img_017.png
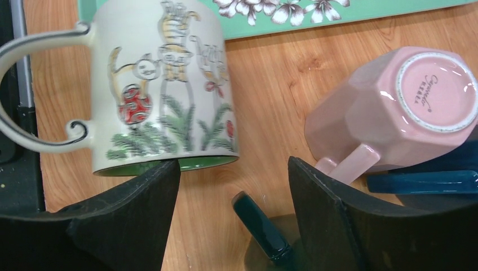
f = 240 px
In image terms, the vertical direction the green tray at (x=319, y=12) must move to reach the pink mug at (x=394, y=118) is down.
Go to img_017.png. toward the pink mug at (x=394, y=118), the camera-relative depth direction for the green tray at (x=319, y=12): closer
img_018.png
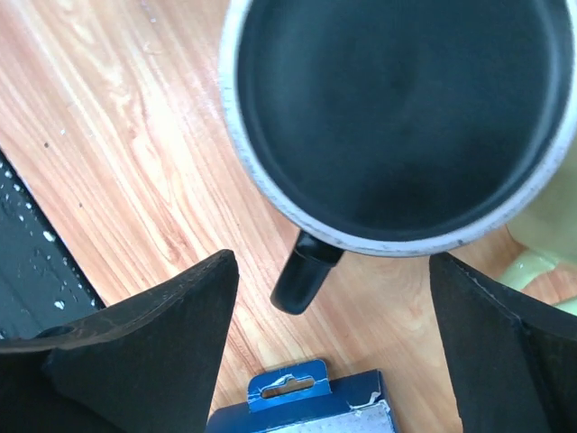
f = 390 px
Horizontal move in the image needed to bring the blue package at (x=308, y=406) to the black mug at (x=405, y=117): right.
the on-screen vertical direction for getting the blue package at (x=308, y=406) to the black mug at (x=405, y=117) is up
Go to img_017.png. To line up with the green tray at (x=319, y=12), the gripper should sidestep right.
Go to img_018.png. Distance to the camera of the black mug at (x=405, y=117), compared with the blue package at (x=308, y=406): closer.
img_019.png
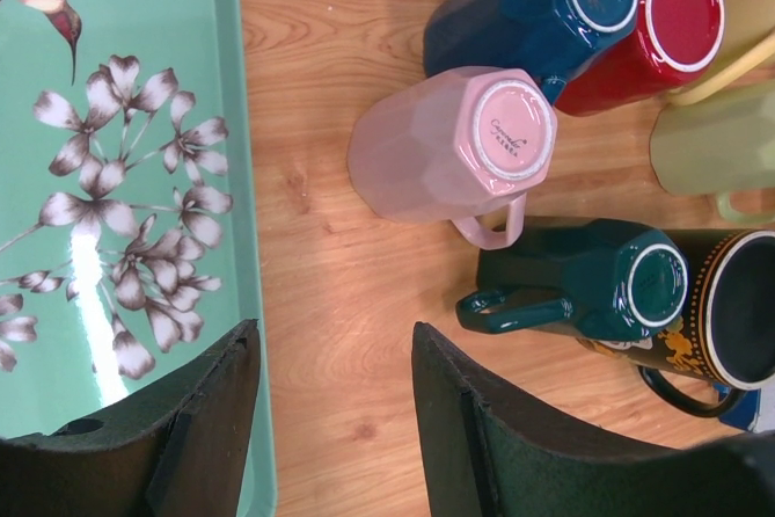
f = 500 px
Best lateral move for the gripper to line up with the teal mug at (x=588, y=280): right.
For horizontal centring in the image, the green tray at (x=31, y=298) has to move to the right.
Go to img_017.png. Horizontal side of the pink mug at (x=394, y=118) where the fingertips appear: left
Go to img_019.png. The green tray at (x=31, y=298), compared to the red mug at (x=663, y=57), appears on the left side in the image.
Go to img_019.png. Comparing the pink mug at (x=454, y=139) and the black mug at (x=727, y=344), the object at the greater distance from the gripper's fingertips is the black mug.
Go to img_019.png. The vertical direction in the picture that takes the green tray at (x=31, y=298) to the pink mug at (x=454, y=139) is up.
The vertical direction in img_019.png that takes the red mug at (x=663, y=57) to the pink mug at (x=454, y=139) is down.
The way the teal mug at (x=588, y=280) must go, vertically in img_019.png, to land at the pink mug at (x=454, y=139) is up.
